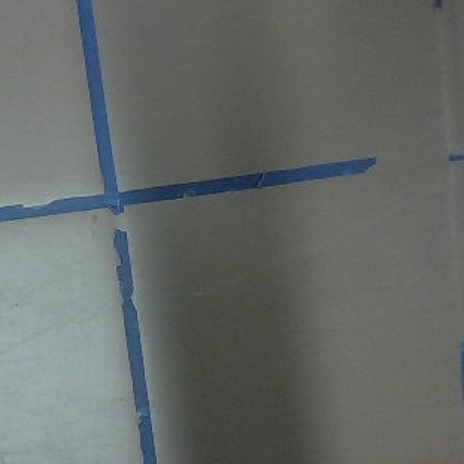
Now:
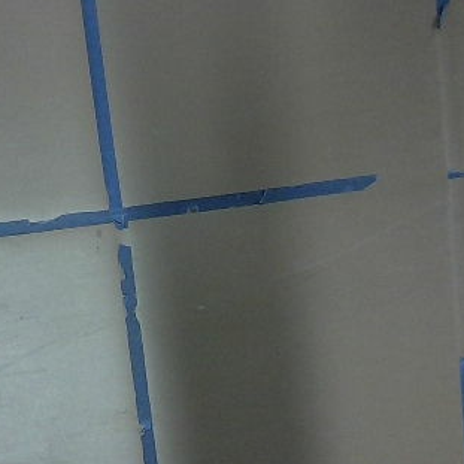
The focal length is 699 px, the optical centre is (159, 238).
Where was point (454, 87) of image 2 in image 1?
[455, 67]
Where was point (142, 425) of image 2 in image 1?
[139, 413]
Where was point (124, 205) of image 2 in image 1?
[120, 189]
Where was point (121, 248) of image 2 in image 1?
[117, 233]
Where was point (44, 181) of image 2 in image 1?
[37, 165]
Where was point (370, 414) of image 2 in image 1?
[370, 400]
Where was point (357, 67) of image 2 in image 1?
[356, 48]
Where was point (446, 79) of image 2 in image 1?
[448, 60]
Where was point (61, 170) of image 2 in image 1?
[56, 154]
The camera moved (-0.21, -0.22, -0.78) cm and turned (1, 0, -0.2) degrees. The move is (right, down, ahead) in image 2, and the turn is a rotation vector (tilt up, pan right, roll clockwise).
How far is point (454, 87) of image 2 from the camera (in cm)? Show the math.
In image 1: (455, 67)
Lens distortion: small
Corrected for the turn = (455, 67) rotated by (-1, 0, 0.2) degrees = (454, 81)
Parallax in y = 81 - 87 = -6 px, too small to triangulate
Depth ≈ 48.0 cm
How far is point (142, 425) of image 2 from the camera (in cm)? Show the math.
In image 1: (139, 413)
Lens distortion: small
Corrected for the turn = (139, 413) rotated by (-1, 0, 0.2) degrees = (138, 426)
Parallax in x = 138 - 142 = -4 px, too small to triangulate
Depth ≈ 51.9 cm
